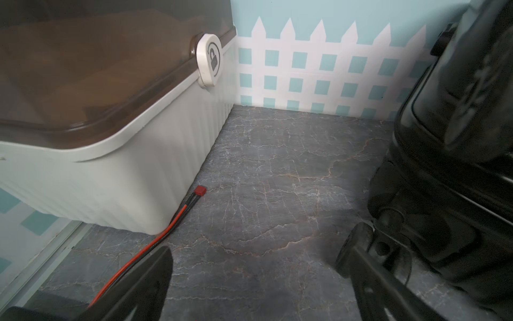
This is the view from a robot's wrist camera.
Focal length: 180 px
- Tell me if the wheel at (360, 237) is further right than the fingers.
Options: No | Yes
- Yes
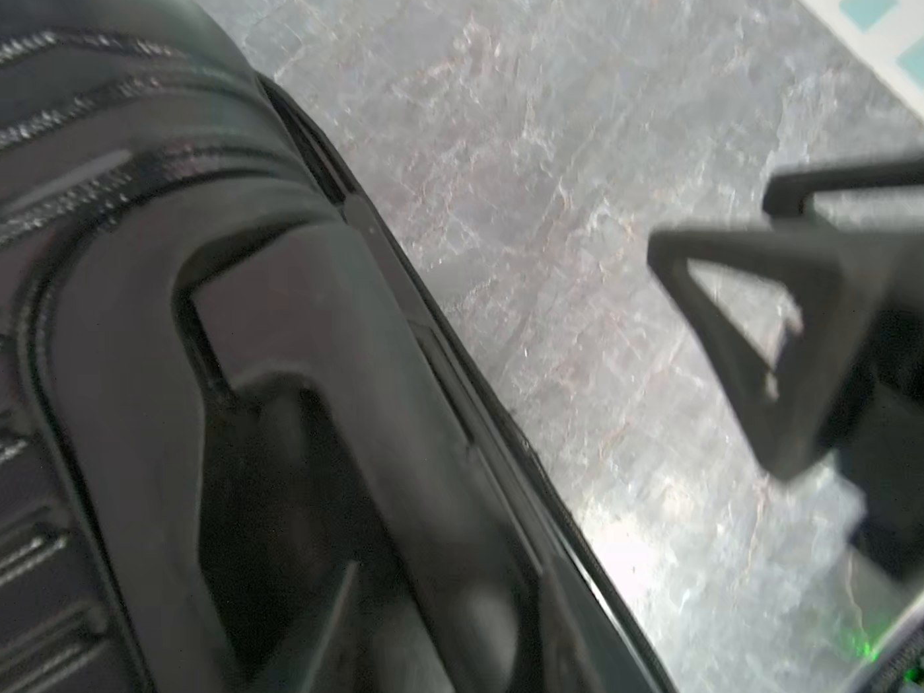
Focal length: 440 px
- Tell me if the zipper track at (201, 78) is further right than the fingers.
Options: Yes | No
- No
